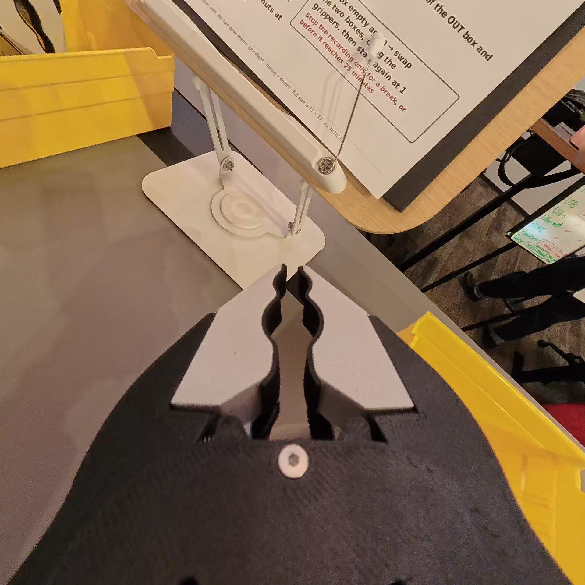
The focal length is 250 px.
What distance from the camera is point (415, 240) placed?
234.9 cm

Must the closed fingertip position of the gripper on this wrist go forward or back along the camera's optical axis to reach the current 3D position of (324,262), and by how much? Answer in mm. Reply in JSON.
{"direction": "forward", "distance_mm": 214}

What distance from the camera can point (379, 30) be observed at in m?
0.168

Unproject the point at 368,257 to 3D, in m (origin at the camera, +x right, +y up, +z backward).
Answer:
(0.125, 0.058, -0.404)

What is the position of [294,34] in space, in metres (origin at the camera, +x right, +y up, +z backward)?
(0.001, 0.187, -0.178)

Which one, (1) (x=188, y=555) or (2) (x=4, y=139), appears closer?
(1) (x=188, y=555)

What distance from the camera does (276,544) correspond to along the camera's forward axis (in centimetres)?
4.0

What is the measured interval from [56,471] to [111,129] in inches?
14.65

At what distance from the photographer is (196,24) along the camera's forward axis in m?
0.189

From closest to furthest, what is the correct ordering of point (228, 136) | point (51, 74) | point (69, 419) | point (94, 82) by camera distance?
point (69, 419)
point (51, 74)
point (94, 82)
point (228, 136)

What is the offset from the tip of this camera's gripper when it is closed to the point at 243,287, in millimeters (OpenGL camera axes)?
(-60, -9, -148)

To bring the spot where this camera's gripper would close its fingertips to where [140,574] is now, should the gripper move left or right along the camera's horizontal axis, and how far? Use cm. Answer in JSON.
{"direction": "left", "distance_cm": 2.3}

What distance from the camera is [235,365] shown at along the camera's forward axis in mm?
74

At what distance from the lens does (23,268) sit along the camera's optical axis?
234 millimetres

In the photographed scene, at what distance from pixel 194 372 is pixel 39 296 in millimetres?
261

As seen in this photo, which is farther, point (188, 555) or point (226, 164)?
point (226, 164)

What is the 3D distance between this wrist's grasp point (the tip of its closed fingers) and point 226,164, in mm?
275

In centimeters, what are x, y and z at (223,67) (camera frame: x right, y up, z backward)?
(-4.9, 15.8, -17.3)

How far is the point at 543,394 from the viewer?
206.9 centimetres

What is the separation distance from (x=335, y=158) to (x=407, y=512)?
0.177 metres

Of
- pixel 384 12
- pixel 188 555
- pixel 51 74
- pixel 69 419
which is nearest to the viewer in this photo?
pixel 188 555

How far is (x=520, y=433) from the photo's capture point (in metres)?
0.261

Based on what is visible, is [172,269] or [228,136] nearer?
[172,269]

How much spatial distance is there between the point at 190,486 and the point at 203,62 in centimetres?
25.0

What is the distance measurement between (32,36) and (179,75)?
9.04 inches

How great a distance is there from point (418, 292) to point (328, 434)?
0.274m

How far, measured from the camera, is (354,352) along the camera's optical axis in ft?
0.260
